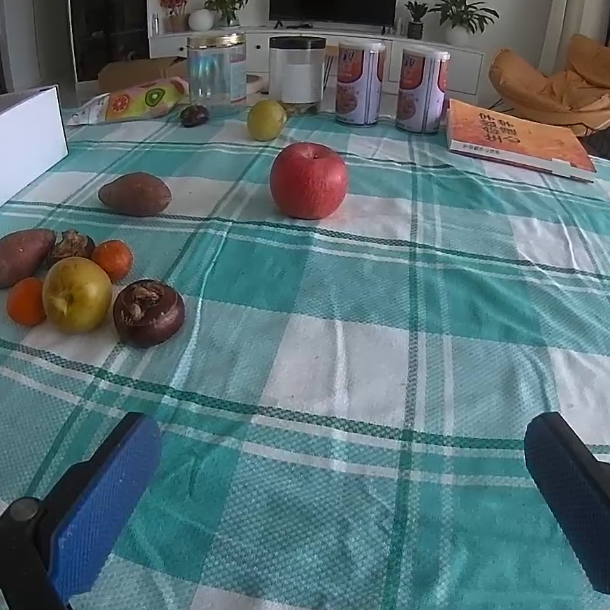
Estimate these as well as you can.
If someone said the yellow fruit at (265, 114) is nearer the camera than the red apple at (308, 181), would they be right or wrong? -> wrong
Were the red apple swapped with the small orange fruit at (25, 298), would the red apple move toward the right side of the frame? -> no
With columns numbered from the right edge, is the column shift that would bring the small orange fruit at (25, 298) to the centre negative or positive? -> negative
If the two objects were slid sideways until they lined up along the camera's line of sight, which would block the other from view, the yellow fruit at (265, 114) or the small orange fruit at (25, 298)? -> the small orange fruit
